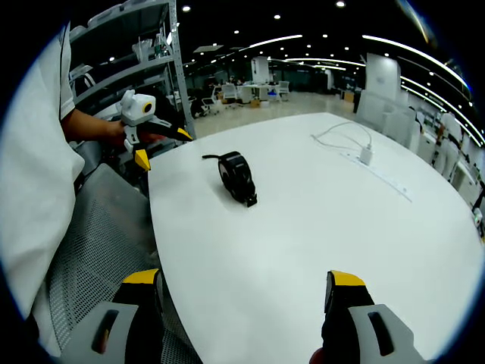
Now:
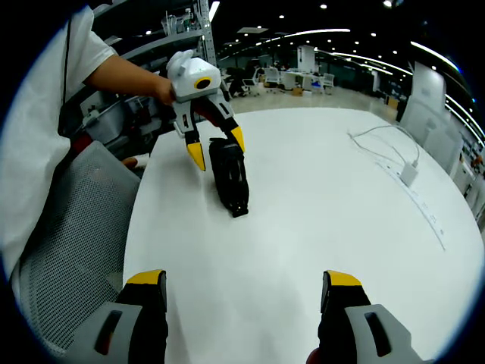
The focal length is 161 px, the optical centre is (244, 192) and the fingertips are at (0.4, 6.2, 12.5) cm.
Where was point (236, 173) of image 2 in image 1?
[247, 174]
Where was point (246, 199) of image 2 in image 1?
[254, 193]
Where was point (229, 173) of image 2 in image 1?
[243, 175]
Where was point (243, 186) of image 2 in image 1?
[251, 184]
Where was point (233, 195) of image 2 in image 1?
[245, 190]
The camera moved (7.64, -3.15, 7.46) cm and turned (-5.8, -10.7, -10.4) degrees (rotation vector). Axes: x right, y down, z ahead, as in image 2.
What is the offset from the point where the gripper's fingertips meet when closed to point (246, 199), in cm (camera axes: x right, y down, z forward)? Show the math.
Match in image 1: (254, 193)
Lens distortion: small
With the camera's turn undone = (254, 193) rotated by (5.8, 10.7, 10.4) degrees = (286, 181)
Shift in x = 286 − 246 = 40 px
Pixels from centre = 286 − 244 = 42 px
Depth = (focal length × move right − pixels from centre × move ahead) / shift = (161 × 7.64 − 42 × 7.46) / 40 = (1230.04 − 313.32) / 40 = 916.72 / 40 = 22.9 cm
Right of the camera = (x − centre x) × depth / focal length = (246 − 244) × 22.9 / 161 = 0.3 cm
Down from the camera = (y − centre y) × depth / focal length = (199 − 192) × 22.9 / 161 = 1.0 cm
From the fingertips = (right, down, depth) − fingertips = (0.3, 1.0, 22.9) − (0.4, 6.2, 12.5) = (-0.1, -5.2, 10.4) cm
Between the fingers? no
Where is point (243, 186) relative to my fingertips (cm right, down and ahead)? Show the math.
Match in image 1: (251, 184)
Lens distortion: small
With the camera's turn undone = (251, 184) rotated by (5.8, 10.7, 10.4) degrees = (285, 171)
Shift in x = 285 − 243 = 42 px
Pixels from centre = 285 − 244 = 41 px
Depth = (focal length × move right − pixels from centre × move ahead) / shift = (161 × 7.64 − 41 × 7.46) / 42 = (1230.04 − 305.86) / 42 = 924.18 / 42 = 22.0 cm
Right of the camera = (x − centre x) × depth / focal length = (243 − 244) × 22.0 / 161 = -0.1 cm
Down from the camera = (y − centre y) × depth / focal length = (186 − 192) × 22.0 / 161 = -0.8 cm
From the fingertips = (right, down, depth) − fingertips = (-0.1, -0.8, 22.0) − (0.4, 6.2, 12.5) = (-0.5, -7.0, 9.5) cm
Between the fingers? no
